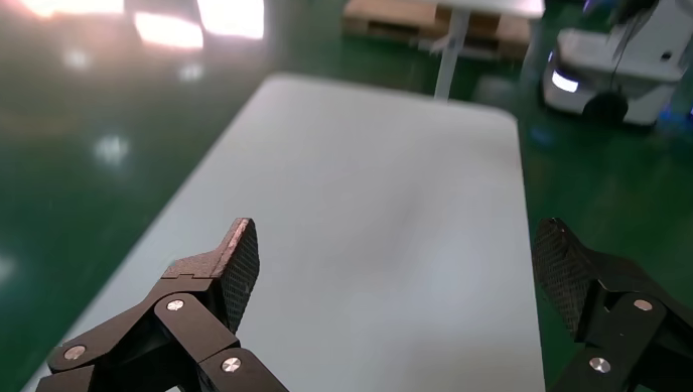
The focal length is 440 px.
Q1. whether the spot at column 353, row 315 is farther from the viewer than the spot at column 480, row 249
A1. no

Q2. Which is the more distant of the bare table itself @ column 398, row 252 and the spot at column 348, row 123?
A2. the spot at column 348, row 123

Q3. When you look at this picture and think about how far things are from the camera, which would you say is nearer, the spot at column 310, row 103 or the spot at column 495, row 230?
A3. Closer: the spot at column 495, row 230

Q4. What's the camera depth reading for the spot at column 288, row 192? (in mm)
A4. Around 687 millimeters.

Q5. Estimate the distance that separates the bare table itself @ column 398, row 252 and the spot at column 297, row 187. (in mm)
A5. Just about 191 millimeters.

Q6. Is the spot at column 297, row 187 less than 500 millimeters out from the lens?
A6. no

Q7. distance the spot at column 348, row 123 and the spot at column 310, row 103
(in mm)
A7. My estimate is 89 millimeters.

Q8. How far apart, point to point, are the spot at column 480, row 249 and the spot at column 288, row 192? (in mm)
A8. About 309 millimeters.

